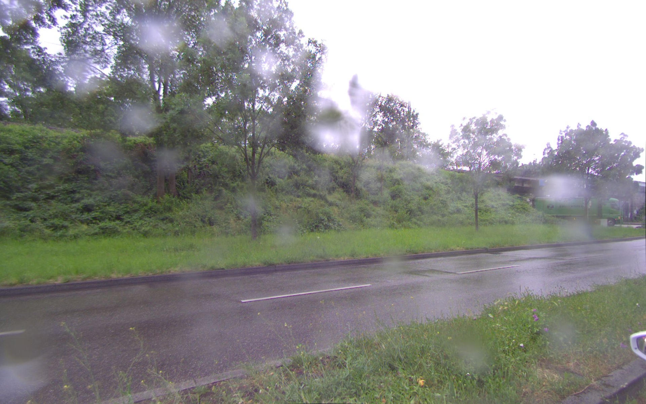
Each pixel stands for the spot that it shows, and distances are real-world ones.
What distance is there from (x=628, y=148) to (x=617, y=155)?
3.85 feet

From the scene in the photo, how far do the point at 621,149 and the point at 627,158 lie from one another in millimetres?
911

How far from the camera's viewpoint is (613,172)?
29.3m

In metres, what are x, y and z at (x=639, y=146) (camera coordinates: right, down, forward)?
(24.75, -4.35, 26.10)

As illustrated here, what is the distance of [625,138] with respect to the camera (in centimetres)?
2600

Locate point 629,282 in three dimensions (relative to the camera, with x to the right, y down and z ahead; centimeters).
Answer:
(547, 135, 595)

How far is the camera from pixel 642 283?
5519 millimetres

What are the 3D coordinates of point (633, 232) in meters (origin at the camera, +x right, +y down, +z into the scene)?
(22.52, 1.97, 24.22)

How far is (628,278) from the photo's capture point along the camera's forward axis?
640 centimetres

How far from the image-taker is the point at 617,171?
85.9 feet

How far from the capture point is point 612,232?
2270 cm

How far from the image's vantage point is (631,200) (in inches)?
2672

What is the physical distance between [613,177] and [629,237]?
196 inches

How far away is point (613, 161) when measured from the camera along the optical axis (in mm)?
29724

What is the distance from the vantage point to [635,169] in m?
25.4

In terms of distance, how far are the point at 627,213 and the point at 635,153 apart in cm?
5555

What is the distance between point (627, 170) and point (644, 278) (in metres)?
26.9

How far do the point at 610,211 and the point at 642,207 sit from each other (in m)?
36.3
